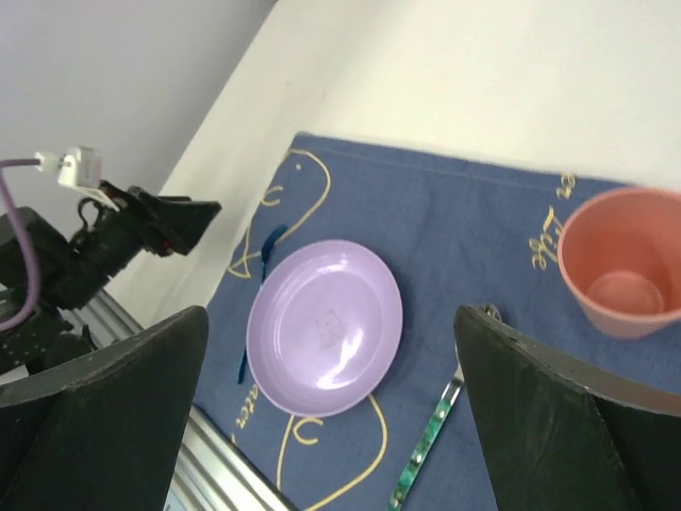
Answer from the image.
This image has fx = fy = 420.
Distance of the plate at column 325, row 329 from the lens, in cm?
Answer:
About 48 cm.
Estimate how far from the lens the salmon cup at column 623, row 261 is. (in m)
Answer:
About 0.34 m.
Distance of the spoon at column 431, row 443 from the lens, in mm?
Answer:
About 381 mm.
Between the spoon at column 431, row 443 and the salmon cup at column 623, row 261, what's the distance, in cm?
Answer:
About 23 cm.
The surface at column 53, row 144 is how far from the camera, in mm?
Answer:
About 680 mm.
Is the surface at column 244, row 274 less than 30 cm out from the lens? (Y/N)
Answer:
N.
